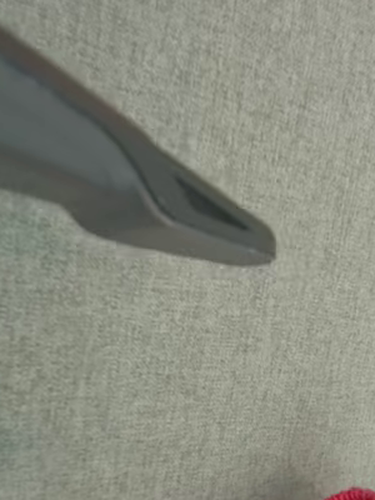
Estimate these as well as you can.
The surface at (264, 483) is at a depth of 19.3 centimeters.
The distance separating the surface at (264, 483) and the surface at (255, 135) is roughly 11.0 centimeters.
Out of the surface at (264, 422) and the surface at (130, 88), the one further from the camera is the surface at (264, 422).
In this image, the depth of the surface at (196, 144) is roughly 17.0 centimeters.
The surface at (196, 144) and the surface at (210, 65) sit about 2.0 centimeters from each other.
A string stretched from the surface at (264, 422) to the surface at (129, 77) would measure 10.8 centimeters.
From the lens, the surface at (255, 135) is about 18.0 centimeters away.
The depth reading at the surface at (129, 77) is 15.9 centimeters.
